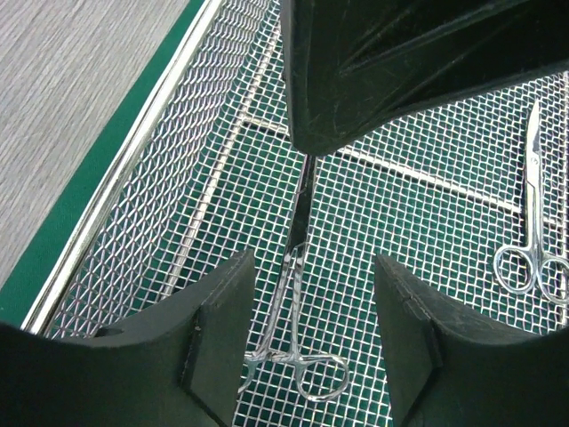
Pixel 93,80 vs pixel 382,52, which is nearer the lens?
pixel 382,52

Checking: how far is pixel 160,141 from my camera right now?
around 16 centimetres

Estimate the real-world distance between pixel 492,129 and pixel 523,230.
around 7 centimetres

